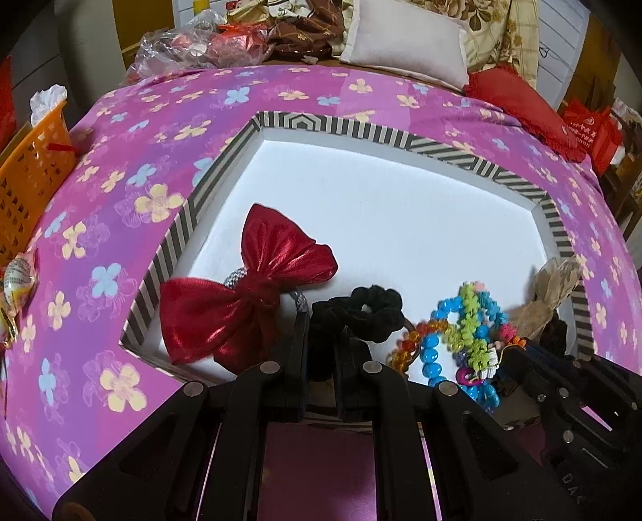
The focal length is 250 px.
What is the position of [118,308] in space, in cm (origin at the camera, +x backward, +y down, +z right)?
(-13.8, 3.5, -14.9)

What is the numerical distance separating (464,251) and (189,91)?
506 millimetres

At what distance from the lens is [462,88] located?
0.51 meters

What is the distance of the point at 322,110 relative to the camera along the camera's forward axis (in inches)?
11.09

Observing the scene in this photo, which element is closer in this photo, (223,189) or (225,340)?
(225,340)

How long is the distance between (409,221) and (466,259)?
5.5 centimetres

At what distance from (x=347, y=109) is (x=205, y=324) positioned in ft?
1.01

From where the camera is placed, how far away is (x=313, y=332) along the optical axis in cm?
11.0

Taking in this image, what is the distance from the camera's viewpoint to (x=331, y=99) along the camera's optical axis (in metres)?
0.30

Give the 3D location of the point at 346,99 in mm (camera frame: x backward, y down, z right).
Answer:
(-304, -238, 42)

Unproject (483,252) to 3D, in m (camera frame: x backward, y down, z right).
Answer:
(-0.174, -0.009, 0.140)

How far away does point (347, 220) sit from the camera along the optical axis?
0.18m

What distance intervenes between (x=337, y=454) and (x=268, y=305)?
93 mm

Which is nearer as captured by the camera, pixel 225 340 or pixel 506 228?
pixel 225 340

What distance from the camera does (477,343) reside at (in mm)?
123

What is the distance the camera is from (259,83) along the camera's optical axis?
1.075ft

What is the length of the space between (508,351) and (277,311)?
14.2 cm

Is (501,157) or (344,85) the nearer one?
(501,157)

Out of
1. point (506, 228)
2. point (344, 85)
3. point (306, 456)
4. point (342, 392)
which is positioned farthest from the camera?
point (344, 85)

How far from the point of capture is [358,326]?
0.11 metres

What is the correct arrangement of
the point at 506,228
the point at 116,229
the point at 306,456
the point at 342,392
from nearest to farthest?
the point at 342,392 < the point at 306,456 < the point at 116,229 < the point at 506,228

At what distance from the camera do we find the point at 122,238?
0.17 meters

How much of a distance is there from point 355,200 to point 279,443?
17.7 cm
